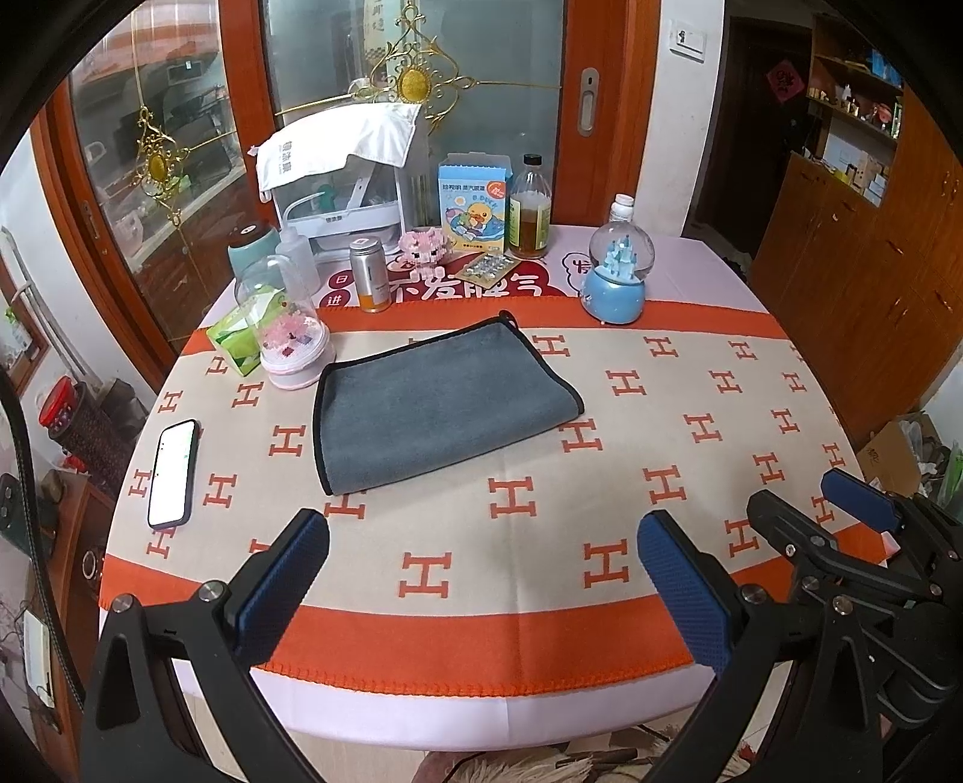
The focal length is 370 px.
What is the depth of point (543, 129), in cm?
62.1
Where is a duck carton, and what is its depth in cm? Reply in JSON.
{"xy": [473, 208], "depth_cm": 60.2}
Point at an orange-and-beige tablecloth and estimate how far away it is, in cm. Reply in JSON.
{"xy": [602, 482], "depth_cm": 37.9}
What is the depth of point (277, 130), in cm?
53.2
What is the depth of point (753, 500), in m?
0.13
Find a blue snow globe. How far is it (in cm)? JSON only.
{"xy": [616, 274], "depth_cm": 49.1}
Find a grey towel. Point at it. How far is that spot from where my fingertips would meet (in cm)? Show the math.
Where the fingertips would meet: pixel (478, 504), depth ~ 13.1 cm
Grey towel: pixel (442, 400), depth ~ 43.3 cm
Forward = object depth - fingertip depth = 43.3 - 13.1 = 30.2 cm
Right of the fingertips ~ -4.2 cm
Down from the fingertips ~ -4.4 cm
Distance = sqrt(forward**2 + right**2 + down**2) = sqrt(30.2**2 + (-4.2)**2 + (-4.4)**2) = 30.8 cm
